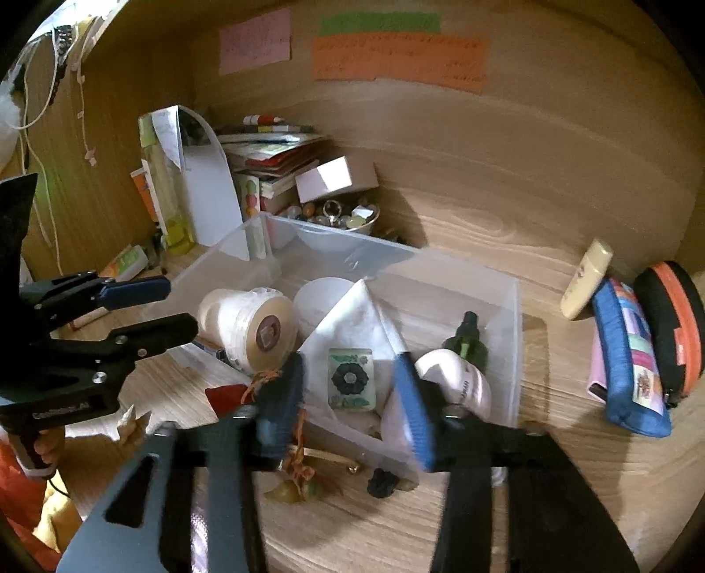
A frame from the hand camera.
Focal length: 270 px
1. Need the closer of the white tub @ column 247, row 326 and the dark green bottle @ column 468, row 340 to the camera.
the white tub
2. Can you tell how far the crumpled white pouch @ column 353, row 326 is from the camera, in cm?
approximately 16.2 cm
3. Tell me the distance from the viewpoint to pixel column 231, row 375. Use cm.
approximately 13.5 cm
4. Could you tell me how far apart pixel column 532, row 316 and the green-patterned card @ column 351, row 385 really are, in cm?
approximately 23.7 cm
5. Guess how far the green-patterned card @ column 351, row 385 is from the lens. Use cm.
approximately 14.0 cm
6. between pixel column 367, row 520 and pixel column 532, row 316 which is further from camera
pixel column 532, row 316
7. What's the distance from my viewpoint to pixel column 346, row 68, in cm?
approximately 23.9 cm
